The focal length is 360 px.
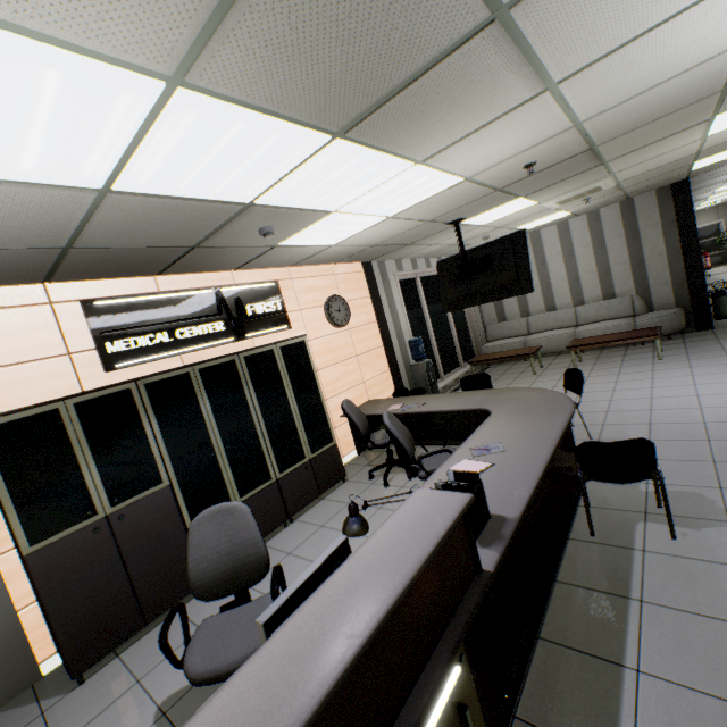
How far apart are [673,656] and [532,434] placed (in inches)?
64.8

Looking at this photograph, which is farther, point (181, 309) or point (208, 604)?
point (181, 309)

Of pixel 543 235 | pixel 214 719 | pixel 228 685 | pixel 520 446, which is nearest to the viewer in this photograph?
pixel 214 719

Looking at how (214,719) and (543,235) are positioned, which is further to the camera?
(543,235)

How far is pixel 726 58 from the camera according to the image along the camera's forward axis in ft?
8.55

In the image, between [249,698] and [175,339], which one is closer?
[249,698]

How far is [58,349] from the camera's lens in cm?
345

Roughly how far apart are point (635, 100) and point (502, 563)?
3632 millimetres

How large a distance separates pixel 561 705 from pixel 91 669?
354cm

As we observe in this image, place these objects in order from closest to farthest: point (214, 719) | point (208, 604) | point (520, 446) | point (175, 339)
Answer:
point (214, 719) → point (520, 446) → point (208, 604) → point (175, 339)

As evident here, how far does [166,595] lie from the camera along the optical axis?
11.0 feet

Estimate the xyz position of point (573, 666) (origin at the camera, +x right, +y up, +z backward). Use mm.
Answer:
(1176, -1698, -2039)

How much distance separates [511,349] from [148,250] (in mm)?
8990

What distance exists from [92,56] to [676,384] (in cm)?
728

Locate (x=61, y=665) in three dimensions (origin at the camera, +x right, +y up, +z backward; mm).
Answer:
(-2611, -2611, -3146)

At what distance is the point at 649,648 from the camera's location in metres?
2.03

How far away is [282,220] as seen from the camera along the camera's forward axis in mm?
3467

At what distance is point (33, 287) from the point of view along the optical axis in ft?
11.1

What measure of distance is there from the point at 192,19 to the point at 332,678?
6.99 feet

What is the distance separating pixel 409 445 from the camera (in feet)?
11.7

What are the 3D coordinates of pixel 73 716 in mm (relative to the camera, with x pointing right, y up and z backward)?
(-2077, -2524, -2602)

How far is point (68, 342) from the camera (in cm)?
351

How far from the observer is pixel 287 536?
4.23m
